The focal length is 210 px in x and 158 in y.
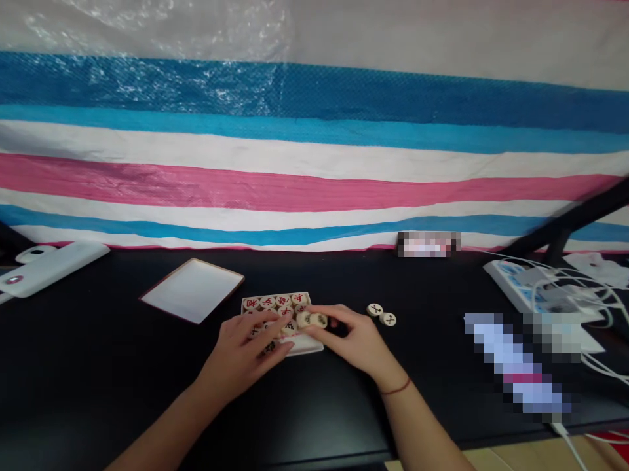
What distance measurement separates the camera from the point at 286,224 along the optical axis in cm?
33.8

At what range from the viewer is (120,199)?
0.263m

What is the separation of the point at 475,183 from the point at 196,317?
1.710 feet

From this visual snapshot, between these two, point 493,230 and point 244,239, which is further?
point 493,230

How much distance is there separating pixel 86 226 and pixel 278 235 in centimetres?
33.9

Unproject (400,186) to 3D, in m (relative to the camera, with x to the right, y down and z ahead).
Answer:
(0.123, -0.094, 0.310)

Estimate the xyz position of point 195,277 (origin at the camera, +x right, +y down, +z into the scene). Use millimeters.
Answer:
(-224, 103, 370)

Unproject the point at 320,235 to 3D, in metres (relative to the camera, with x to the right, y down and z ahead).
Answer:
(0.011, 0.001, 0.413)

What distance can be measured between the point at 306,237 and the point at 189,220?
8.08 inches

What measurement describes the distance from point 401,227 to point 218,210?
1.265ft

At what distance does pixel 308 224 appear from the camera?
35.4cm

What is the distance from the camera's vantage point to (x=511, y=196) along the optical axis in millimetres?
424

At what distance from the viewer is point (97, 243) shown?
1.259ft

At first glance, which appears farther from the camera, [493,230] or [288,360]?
[493,230]

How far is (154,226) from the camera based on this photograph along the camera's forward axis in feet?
1.090

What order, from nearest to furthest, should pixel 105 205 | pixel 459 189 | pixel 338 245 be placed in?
pixel 105 205, pixel 459 189, pixel 338 245

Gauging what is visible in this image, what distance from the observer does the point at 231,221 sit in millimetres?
317

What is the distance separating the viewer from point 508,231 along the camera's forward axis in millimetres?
540

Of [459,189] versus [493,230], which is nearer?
[459,189]

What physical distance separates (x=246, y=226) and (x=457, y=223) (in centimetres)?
46.3

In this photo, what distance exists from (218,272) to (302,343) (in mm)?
219

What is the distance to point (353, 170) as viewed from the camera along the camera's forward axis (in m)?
0.269

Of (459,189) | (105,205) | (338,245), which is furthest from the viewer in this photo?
(338,245)
